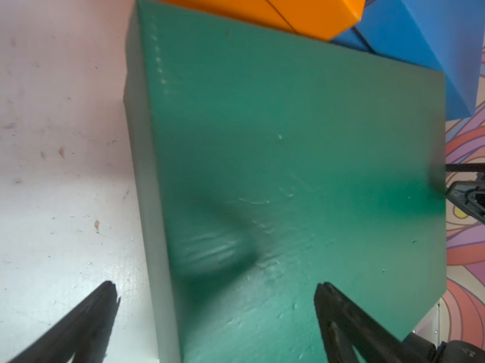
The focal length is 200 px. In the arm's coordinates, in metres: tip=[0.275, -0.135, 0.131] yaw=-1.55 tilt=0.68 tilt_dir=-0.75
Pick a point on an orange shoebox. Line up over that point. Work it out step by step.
Orange shoebox: at (318, 19)
Going straight down, the gripper lands at: (206, 286)
Gap right in the image ~ 0.107 m
Gap up in the image ~ 0.169 m
Image right, in the arm's axes = (cos(yaw), sin(yaw)) = (cos(-1.55), sin(-1.55)) = (0.021, -1.000)
Image up, in the arm's axes = (-sin(yaw), cos(yaw)) = (1.000, 0.021)
Move = gap right * image right + gap up * image up = 0.107 * (0.021, -1.000) + 0.169 * (1.000, 0.021) = (0.171, -0.103) m
Goal = tip + move = (0.275, -0.135) + (0.171, -0.103) = (0.446, -0.238) m
Length of the move = sqrt(0.171**2 + (-0.103)**2) = 0.200 m
Lined up already (within 0.02 m)? 0.200 >= 0.02, so no
